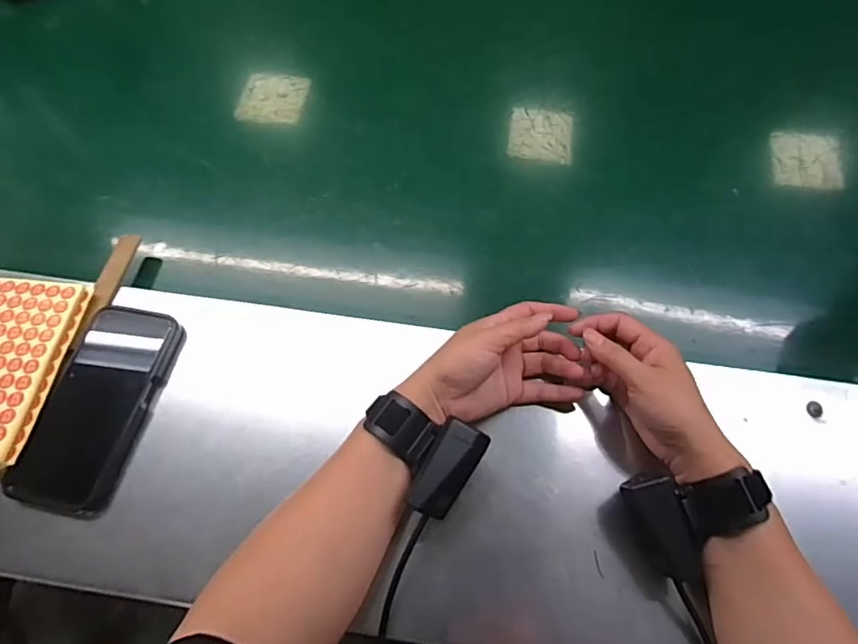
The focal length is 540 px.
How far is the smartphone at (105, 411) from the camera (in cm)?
45.8
